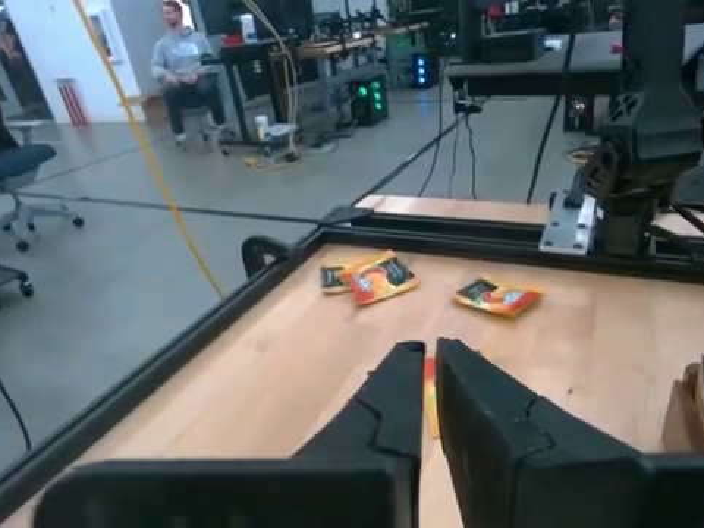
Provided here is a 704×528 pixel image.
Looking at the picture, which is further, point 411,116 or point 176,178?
point 411,116

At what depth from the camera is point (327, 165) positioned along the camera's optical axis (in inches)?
154.99

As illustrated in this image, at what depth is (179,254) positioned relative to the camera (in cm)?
278.5

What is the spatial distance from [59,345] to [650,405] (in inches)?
91.47

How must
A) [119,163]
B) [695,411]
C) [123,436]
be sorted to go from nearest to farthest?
[695,411], [123,436], [119,163]

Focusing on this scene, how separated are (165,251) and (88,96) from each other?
421.5 centimetres

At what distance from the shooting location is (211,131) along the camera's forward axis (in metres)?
4.970

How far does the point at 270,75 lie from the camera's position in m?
4.465

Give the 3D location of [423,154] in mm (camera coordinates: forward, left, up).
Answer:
(3800, -575, 878)

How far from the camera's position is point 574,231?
1.751 feet

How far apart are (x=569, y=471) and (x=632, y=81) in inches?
18.99

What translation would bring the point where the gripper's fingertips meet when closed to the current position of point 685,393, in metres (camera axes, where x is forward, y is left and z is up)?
(0.174, -0.192, -0.061)

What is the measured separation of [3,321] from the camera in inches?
93.15

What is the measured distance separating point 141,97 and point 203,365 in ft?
20.106

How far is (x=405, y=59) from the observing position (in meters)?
5.438

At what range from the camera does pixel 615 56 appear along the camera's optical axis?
2.852 feet

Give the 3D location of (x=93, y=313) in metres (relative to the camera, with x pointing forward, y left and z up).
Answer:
(2.314, 1.228, -0.234)

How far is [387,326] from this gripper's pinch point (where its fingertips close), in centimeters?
35.9

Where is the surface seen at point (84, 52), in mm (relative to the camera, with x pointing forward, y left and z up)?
(5715, 3127, 2483)

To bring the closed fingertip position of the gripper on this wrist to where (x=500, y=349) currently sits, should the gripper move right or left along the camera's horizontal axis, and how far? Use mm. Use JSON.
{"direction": "right", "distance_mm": 115}

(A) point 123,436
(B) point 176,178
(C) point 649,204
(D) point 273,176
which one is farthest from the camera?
(B) point 176,178

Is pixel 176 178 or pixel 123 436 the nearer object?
pixel 123 436

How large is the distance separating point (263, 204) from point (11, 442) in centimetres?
204.7

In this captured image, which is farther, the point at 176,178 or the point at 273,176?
the point at 176,178

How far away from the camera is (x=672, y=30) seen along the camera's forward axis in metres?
0.391

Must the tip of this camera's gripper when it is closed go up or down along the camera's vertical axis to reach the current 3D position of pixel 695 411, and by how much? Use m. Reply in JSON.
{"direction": "down", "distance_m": 0.067}

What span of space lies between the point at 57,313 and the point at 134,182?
2.138 metres
